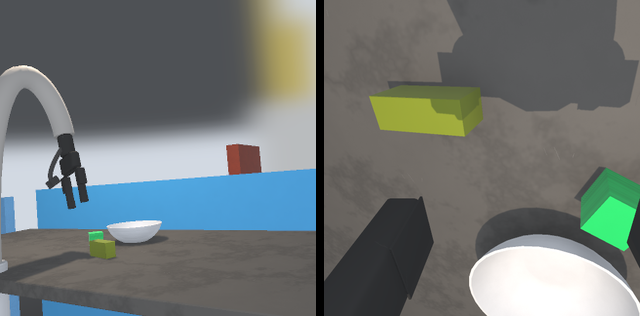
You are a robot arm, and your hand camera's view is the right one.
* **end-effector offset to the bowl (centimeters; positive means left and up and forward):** [-3.8, -23.1, 13.4]
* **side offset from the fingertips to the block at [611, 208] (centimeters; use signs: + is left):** -6.9
